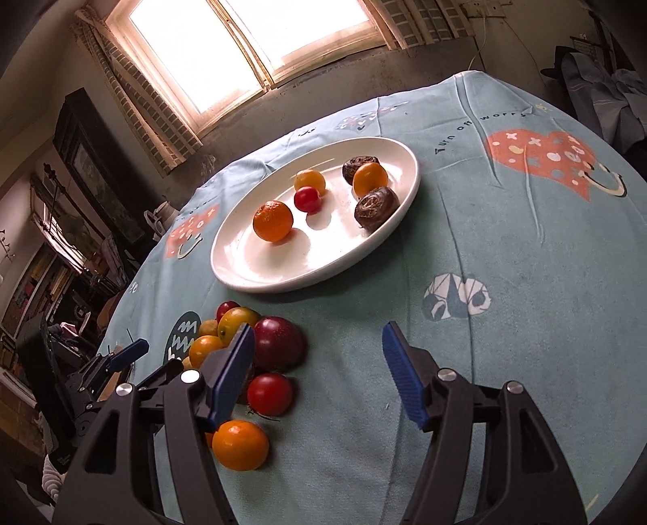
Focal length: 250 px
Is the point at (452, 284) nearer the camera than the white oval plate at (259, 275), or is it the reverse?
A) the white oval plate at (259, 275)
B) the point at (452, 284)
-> B)
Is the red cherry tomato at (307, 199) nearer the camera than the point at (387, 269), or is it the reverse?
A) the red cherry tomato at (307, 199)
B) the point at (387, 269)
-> B)
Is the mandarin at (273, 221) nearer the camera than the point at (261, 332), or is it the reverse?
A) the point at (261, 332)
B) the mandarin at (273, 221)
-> A)
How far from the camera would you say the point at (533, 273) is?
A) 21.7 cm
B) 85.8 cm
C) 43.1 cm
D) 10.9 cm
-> D)
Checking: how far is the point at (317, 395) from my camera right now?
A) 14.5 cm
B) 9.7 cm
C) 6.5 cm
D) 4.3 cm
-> A)
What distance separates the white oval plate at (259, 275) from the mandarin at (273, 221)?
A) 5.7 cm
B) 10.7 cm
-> A)
